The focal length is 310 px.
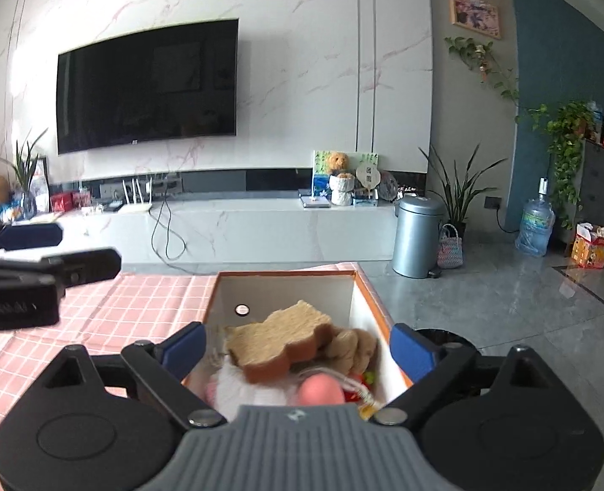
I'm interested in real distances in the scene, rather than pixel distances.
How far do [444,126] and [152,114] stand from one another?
5.945ft

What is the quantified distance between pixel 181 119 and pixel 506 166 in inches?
87.55

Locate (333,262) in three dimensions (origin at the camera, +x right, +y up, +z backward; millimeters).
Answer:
(180, -98, -1808)

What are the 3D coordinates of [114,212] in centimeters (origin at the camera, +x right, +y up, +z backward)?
(-111.0, 20.2, -163.7)

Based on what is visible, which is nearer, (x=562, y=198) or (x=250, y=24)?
(x=250, y=24)

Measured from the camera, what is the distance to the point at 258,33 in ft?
5.049

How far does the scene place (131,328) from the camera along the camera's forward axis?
50.5 cm

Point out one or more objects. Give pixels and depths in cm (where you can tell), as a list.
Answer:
- toast-shaped plush [283, 343]: 33.8 cm
- pink checked tablecloth [135, 305]: 57.8 cm
- long white TV bench [241, 229]: 169.4 cm
- grey tiled floor [515, 305]: 133.3 cm
- pink ball [321, 391]: 31.4 cm
- water bottle [536, 229]

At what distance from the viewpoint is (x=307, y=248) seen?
1.768 meters

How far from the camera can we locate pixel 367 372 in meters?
0.383

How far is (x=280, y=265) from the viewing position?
1.757 meters

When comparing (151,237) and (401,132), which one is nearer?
(151,237)

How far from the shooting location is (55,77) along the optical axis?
1.428 m

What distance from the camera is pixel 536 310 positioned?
1266mm

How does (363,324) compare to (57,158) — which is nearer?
(363,324)

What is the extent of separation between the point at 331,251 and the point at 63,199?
1813 mm

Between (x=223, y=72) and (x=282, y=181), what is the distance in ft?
2.453

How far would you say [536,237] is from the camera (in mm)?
1911
